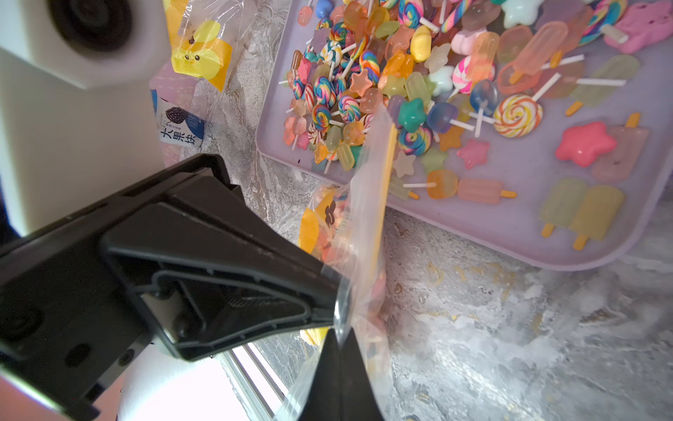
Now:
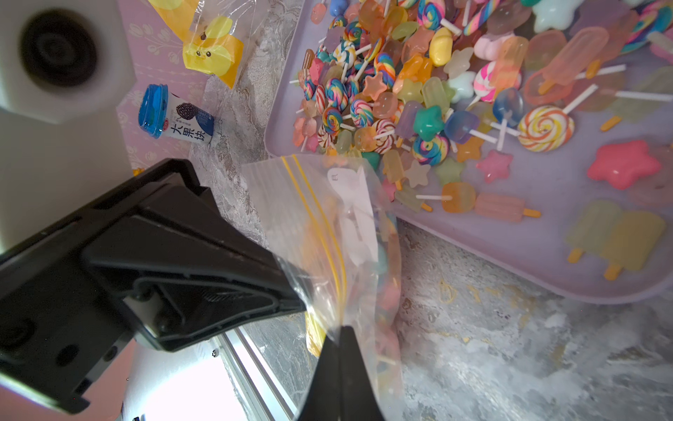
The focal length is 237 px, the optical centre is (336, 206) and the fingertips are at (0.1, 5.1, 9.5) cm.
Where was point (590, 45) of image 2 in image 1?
[552, 38]
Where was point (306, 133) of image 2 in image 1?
[297, 131]
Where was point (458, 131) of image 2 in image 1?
[439, 121]
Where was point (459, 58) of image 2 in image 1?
[437, 53]
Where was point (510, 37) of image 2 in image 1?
[483, 33]
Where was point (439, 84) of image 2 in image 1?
[420, 79]
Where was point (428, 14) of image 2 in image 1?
[408, 13]
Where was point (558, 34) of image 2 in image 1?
[525, 29]
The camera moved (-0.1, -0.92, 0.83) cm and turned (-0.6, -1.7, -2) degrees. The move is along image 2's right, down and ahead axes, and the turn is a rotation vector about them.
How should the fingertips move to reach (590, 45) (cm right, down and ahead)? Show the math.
Same point in image 1: (552, 38)
Lens distortion: small
With the camera's turn undone = (552, 38) rotated by (0.6, 1.7, 2) degrees = (573, 37)
Shift in x = 573 - 590 = -17 px
Pixels from centre = 573 - 336 = 237 px
Depth = (focal length · move right - pixels from centre · move ahead) / shift = (237 · (-0.1) - 237 · 0.83) / (-17) = (-23.7 - 196.71) / (-17) = -220.41 / (-17) = 13.0 cm
Right of the camera ≈ 14.0 cm
Down from the camera ≈ -8.3 cm
Offset = (right, down, depth) - fingertips = (14.0, -8.3, 13.0) - (0.1, 5.1, 9.5) = (13.9, -13.4, 3.5) cm
Between the fingers? no
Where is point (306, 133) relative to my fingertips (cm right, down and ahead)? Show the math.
Same point in image 1: (297, 131)
Lens distortion: small
With the camera's turn undone = (297, 131) rotated by (0.6, 1.7, 2) degrees = (307, 127)
Shift in y = 127 - 133 = -6 px, too small to triangulate
Estimated depth ≈ 29.6 cm
Right of the camera ≈ -3.7 cm
Down from the camera ≈ -8.5 cm
Offset = (right, down, depth) - fingertips = (-3.7, -8.5, 29.6) - (0.1, 5.1, 9.5) = (-3.8, -13.6, 20.1) cm
Between the fingers? no
